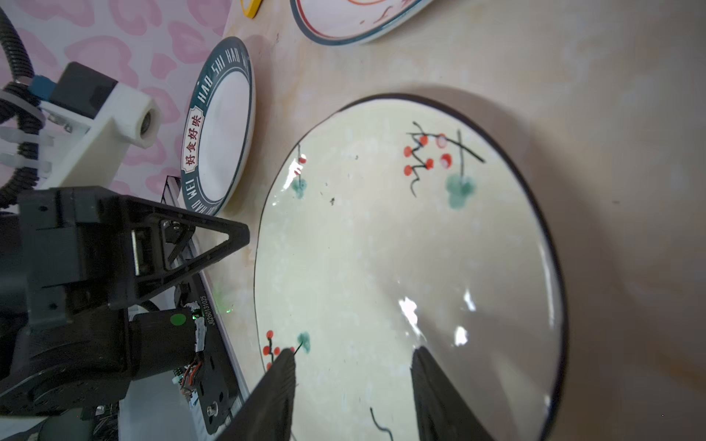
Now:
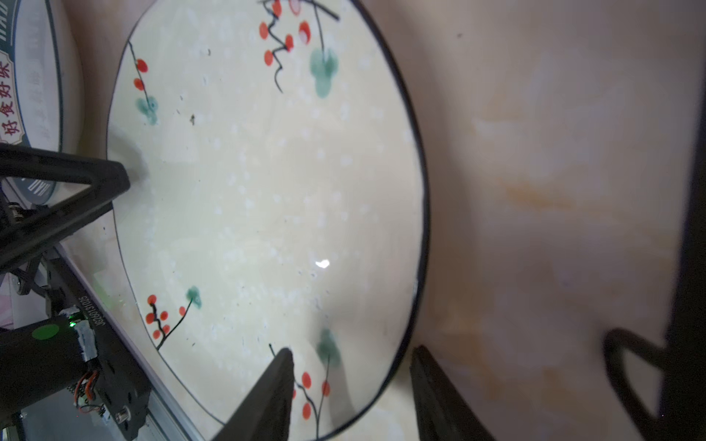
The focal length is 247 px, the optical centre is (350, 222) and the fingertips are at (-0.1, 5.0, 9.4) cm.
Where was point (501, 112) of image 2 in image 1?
[659, 282]
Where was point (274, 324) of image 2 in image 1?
[379, 390]
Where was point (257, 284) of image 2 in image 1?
[367, 347]
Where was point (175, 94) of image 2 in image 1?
[322, 181]
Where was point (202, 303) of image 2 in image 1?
[311, 349]
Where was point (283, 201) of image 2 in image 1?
[404, 283]
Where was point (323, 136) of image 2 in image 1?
[451, 239]
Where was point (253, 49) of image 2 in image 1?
[394, 161]
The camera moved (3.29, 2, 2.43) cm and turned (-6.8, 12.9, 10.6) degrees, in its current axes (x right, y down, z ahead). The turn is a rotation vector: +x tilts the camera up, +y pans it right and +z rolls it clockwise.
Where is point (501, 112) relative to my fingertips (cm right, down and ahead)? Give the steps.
Same point in image 1: (659, 282)
Lens distortion: small, but non-square pixels can throw off triangulation
Depth by eye ≈ 7.7 cm
Right of the camera ≈ 4.7 cm
Down from the camera ≈ -3.2 cm
From the fingertips = (right, down, depth) - fingertips = (4.7, -3.2, 7.7) - (-0.1, 5.0, 9.4) = (4.8, -8.2, -1.7) cm
If I closed now, would that point be between the fingertips? no
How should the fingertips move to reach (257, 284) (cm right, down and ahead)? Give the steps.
Same point in image 1: (367, 347)
Lens distortion: small
Without the rotation = (367, 347) rotated by (6.8, -12.9, -10.6) degrees = (331, 312)
Parallax in x = 331 - 257 = 74 px
Pixels from centre = 331 - 350 = -19 px
Depth = (focal length · move right - pixels from centre · move ahead) / parallax = (247 · 3.29 - (-19) · 2.43) / 74 = (812.63 - (-46.17)) / 74 = 858.8 / 74 = 11.6 cm
Right of the camera ≈ -4.4 cm
Down from the camera ≈ 2.7 cm
From the fingertips = (right, down, depth) - fingertips = (-4.4, 2.7, 11.6) - (-0.1, 5.0, 9.4) = (-4.3, -2.3, 2.2) cm
If I closed now, would that point be between the fingertips? no
